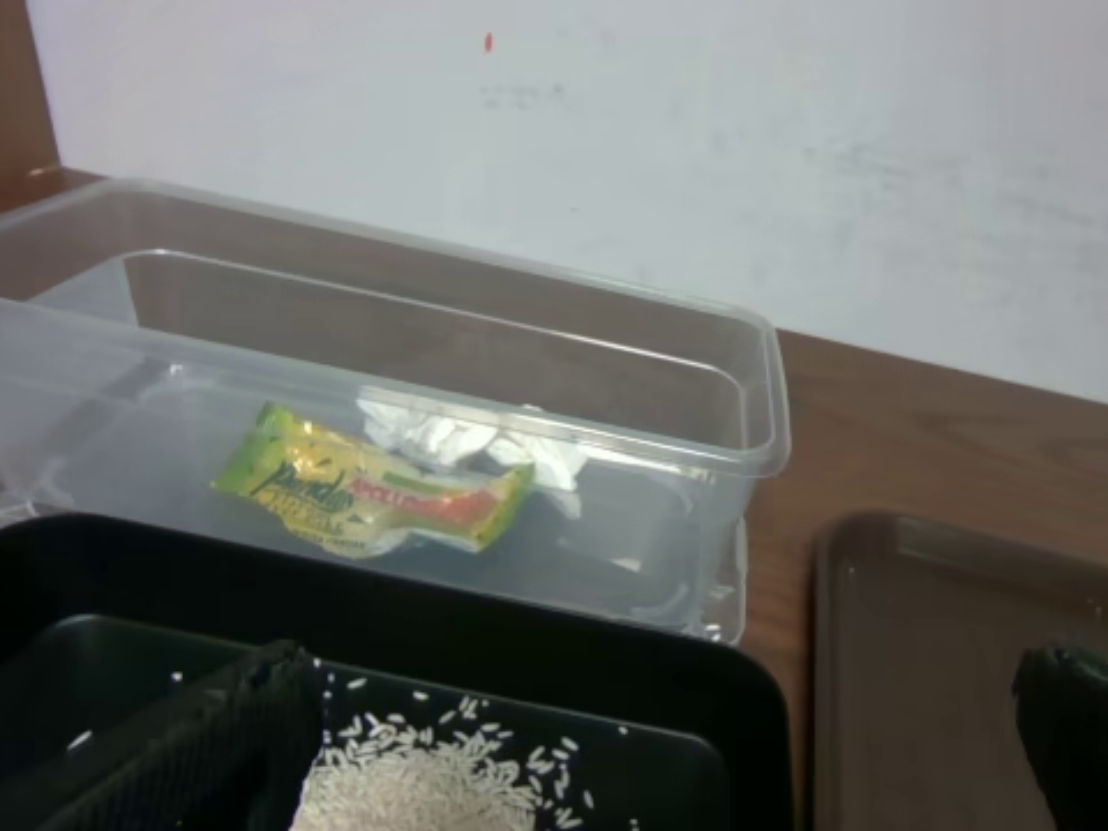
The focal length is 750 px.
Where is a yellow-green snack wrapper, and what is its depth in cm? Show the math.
Location: (352, 497)
Endpoints: (228, 460), (506, 528)
Apparent span = √((506 - 228)² + (528 - 460)²) = 286 px
Physical span ≈ 10.4 cm
Depth = focal length · physical span / apparent span = 750 · 10.4 / 286 = 27.3 cm
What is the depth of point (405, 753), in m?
0.246
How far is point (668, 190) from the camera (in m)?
0.584
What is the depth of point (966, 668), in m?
0.329
